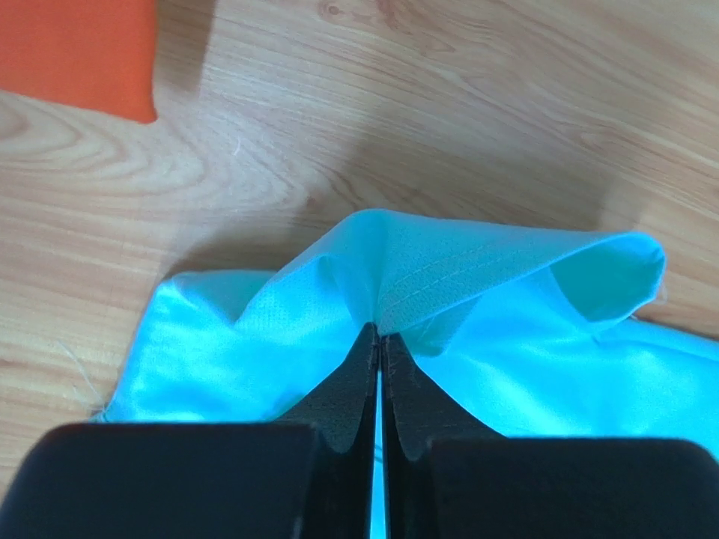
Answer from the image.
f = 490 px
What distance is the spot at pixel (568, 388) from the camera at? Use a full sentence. In this image, the depth of the spot at pixel (568, 388) is roughly 25.5 centimeters.
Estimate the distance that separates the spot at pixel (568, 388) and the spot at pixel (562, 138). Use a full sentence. A straight line from the spot at pixel (568, 388) to the spot at pixel (562, 138) would be 13.5 centimeters long.
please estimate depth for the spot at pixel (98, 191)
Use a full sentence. The spot at pixel (98, 191) is at a depth of 20.5 centimeters.
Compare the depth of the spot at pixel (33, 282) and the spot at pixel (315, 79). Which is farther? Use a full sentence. Given the spot at pixel (33, 282) and the spot at pixel (315, 79), the farther one from the lens is the spot at pixel (33, 282).
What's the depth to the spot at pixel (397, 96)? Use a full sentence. In this image, the depth of the spot at pixel (397, 96) is roughly 18.9 centimeters.
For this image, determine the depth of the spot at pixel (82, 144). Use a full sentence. In camera coordinates, the spot at pixel (82, 144) has a depth of 19.5 centimeters.
